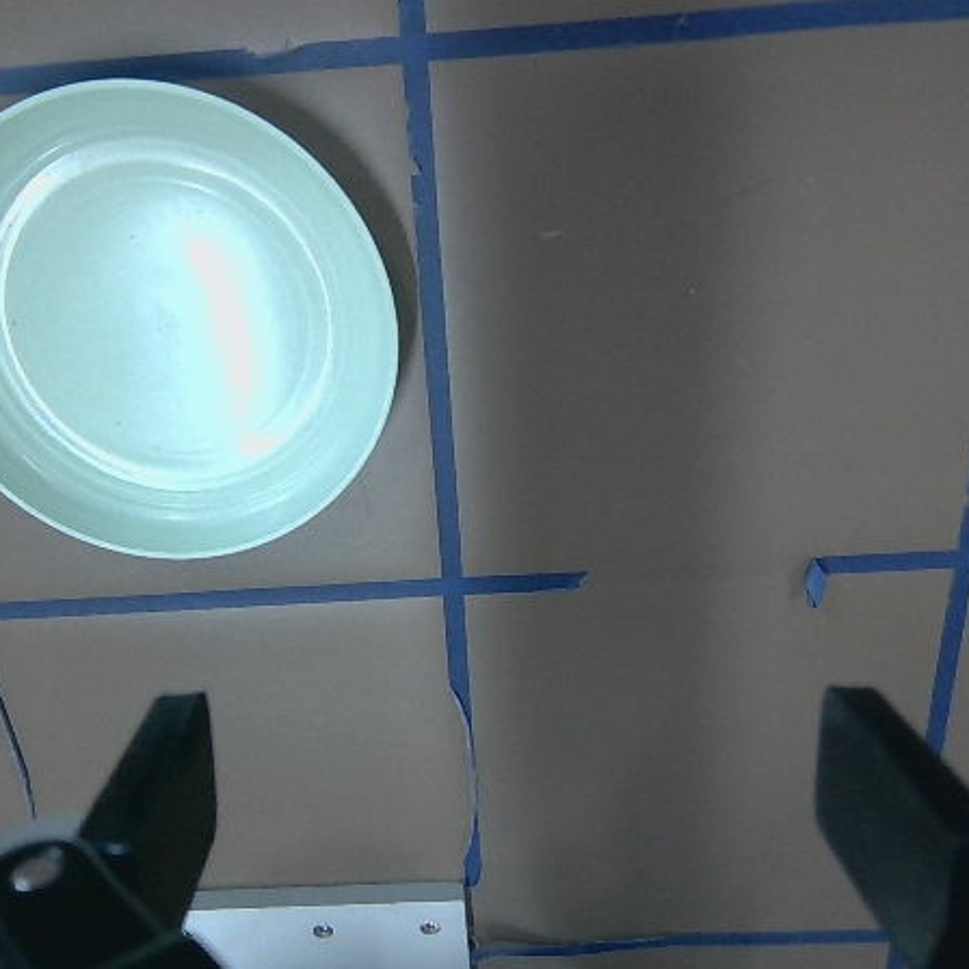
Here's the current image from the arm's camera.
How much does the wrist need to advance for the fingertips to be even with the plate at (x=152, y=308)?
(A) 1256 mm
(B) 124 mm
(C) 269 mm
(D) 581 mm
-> (C)
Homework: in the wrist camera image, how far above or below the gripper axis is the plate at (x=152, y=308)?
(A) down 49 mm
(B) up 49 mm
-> (B)
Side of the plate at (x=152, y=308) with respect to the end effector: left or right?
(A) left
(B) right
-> (A)
